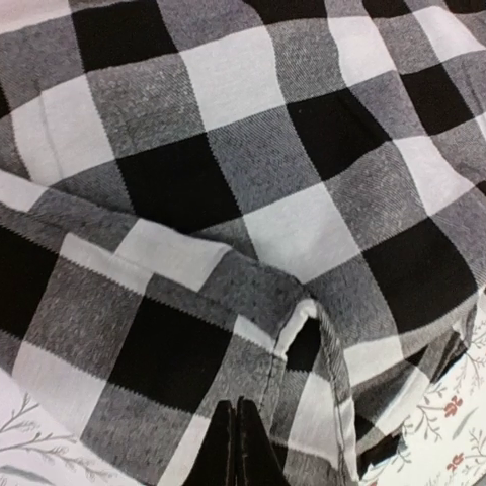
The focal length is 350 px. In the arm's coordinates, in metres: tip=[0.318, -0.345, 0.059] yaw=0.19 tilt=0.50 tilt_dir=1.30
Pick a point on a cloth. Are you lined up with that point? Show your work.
Cloth: pixel (349, 182)
Going straight down, the gripper lands at: (213, 366)
Gap right in the picture ≈ 0.060 m
Gap up in the picture ≈ 0.076 m
Picture right, in the arm's axes = (cos(yaw), sin(yaw)) = (cos(0.19), sin(0.19)) = (0.982, 0.189)
Picture up, in the arm's axes = (-sin(yaw), cos(yaw)) = (-0.189, 0.982)
Move = gap right · picture right + gap up · picture up = 0.060 · (0.982, 0.189) + 0.076 · (-0.189, 0.982) = (0.045, 0.086) m
New position = tip + move = (0.318, -0.345) + (0.045, 0.086) = (0.363, -0.259) m
Length of the move = √(0.045² + 0.086²) = 0.097 m
Lined up (within 0.02 m)? 0.097 ≥ 0.02, so no
